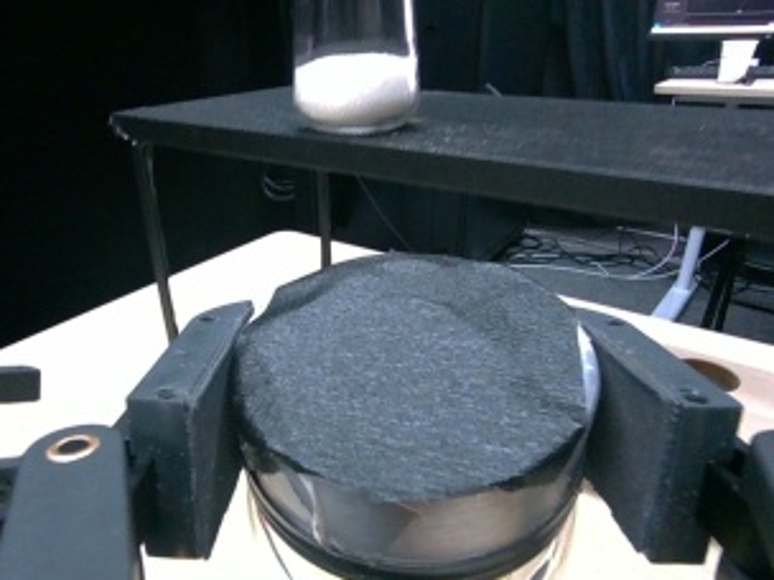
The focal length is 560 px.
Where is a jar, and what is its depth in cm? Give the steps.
Location: (355, 39)
Edge pixels: (294, 67), (416, 67)
Apparent size = 416 - 294 = 122 px
Physical size ≈ 6.0 cm
Depth = focal length * physical size / apparent size = 560 * 6.0 / 122 = 27.5 cm
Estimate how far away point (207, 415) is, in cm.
7.0
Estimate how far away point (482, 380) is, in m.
0.065
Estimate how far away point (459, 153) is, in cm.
23.4
